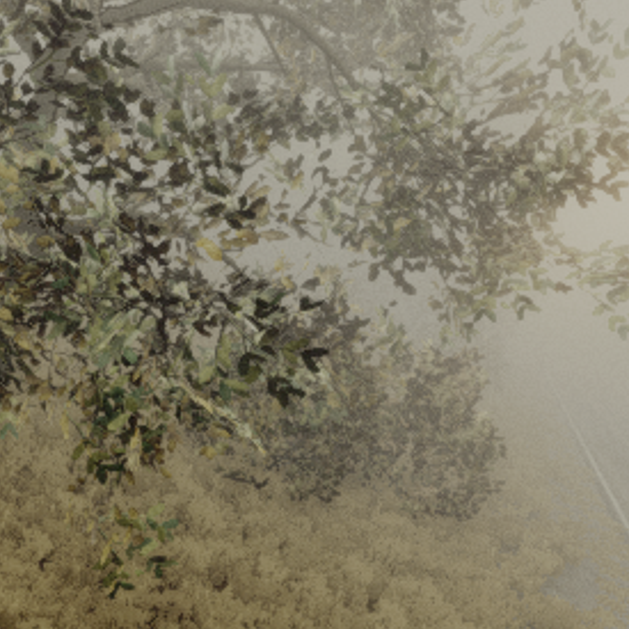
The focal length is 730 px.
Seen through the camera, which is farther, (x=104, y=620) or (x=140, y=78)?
(x=140, y=78)

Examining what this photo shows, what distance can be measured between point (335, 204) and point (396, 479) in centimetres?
889

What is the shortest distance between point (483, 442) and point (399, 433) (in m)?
1.75

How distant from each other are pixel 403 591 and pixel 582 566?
25.8ft

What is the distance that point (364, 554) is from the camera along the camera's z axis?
1317 centimetres

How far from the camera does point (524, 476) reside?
2345cm

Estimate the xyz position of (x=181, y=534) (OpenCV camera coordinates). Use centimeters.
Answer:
(-208, 344, 1100)

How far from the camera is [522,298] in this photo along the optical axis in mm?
8588

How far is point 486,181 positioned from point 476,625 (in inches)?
272

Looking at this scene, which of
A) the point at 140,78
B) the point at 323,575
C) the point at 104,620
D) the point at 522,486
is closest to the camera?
the point at 104,620

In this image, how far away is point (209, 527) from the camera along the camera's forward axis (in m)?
10.8

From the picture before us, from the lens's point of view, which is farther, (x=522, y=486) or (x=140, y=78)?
(x=522, y=486)

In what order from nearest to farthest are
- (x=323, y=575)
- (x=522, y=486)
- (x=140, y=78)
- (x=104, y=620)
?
(x=104, y=620), (x=323, y=575), (x=140, y=78), (x=522, y=486)

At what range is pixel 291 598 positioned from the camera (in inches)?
384

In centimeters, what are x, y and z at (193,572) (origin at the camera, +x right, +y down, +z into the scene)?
(-174, 369, 1001)

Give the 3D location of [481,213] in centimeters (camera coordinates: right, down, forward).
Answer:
(197, -119, 960)

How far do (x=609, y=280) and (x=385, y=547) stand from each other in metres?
6.63

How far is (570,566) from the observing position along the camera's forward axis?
17.0 metres

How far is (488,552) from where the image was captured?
50.3 ft

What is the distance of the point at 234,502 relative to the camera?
515 inches
